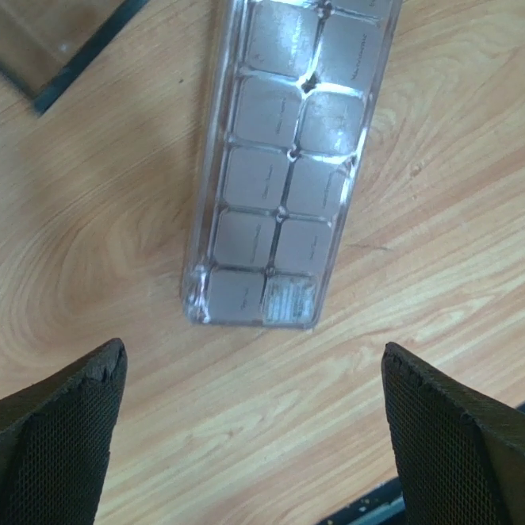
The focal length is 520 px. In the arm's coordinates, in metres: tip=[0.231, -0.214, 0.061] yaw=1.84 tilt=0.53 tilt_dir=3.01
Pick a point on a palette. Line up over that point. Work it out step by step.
Palette: pixel (302, 54)
Spot straight below the gripper: (229, 302)
Offset right in the image: about 0.022 m
Offset up in the image: about 0.081 m
Image right, in the arm's axes = (cos(yaw), sin(yaw)) = (cos(1.84), sin(1.84)) = (-0.266, 0.964)
Image up, in the arm's axes = (-sin(yaw), cos(yaw)) = (-0.964, -0.266)
Move = offset right * image right + offset up * image up = 0.022 * (-0.266, 0.964) + 0.081 * (-0.964, -0.266) = (-0.084, 0.000) m
Goal = tip + move = (0.231, -0.214) + (-0.084, 0.000) = (0.147, -0.214) m
Length of the move = sqrt((-0.084)^2 + 0.000^2) = 0.084 m
Already lined up (within 0.02 m)? 0.084 >= 0.02, so no
